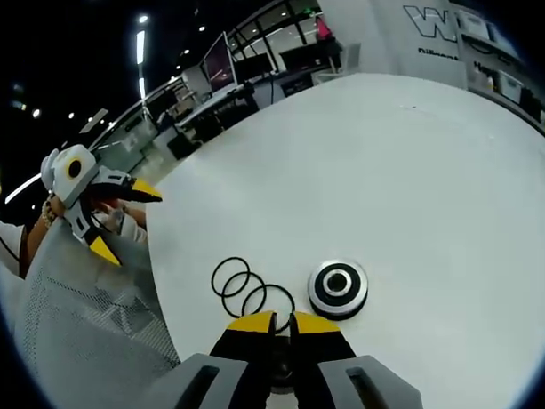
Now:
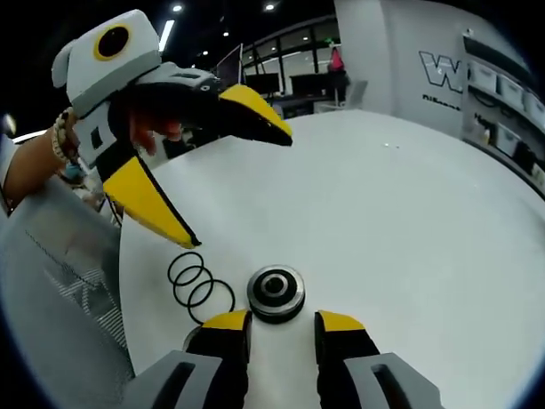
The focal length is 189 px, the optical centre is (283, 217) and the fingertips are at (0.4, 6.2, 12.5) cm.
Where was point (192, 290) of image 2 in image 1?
[244, 299]
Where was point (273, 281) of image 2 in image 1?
[335, 278]
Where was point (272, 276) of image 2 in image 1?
[333, 273]
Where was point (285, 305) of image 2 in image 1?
[352, 302]
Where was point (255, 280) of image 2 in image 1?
[315, 279]
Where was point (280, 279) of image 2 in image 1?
[342, 275]
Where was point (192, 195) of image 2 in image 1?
[215, 194]
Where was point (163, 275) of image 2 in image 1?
[207, 287]
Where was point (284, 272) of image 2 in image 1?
[344, 266]
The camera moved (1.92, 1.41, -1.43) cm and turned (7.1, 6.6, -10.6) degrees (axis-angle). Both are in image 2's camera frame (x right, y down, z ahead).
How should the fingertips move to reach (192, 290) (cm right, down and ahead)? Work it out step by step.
In image 1: (244, 299)
Lens distortion: too large to triangulate
Depth by eye ≈ 15.2 cm
Right of the camera ≈ -8.5 cm
Down from the camera ≈ 6.8 cm
From the fingertips = (right, down, depth) - fingertips = (-8.5, 6.8, 15.2) - (0.4, 6.2, 12.5) = (-8.9, 0.6, 2.7) cm
Between the fingers? no
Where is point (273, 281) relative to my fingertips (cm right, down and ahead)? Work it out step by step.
In image 1: (335, 278)
Lens distortion: small
Without the rotation = (335, 278) rotated by (-7.1, -6.6, 10.6) degrees = (300, 310)
Disparity in y = 310 - 281 = 29 px
Pixels from centre = 310 - 217 = 93 px
Depth = (focal length * move down - pixels from centre * move ahead) / disparity = (189 * 1.41 - 93 * (-1.43)) / 29 = (266.49 - (-132.99)) / 29 = 399.48 / 29 = 13.8 cm
Right of the camera ≈ -0.8 cm
Down from the camera ≈ 4.9 cm
From the fingertips = (right, down, depth) - fingertips = (-0.8, 4.9, 13.8) - (0.4, 6.2, 12.5) = (-1.2, -1.3, 1.3) cm
Between the fingers? maybe
